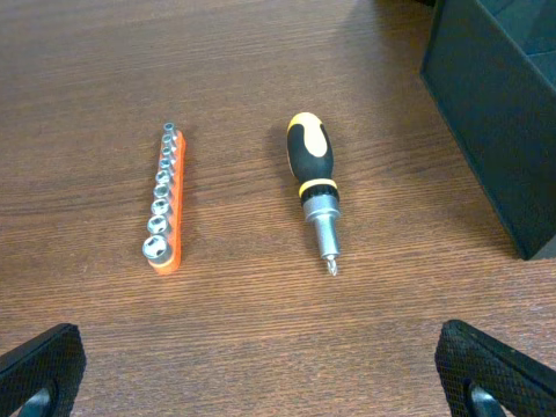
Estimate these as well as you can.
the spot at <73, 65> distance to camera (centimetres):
38.6
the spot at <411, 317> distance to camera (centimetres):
20.9
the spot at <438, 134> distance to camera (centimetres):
28.3
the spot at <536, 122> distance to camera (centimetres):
19.5
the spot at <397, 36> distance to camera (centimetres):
35.7
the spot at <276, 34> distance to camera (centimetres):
38.0
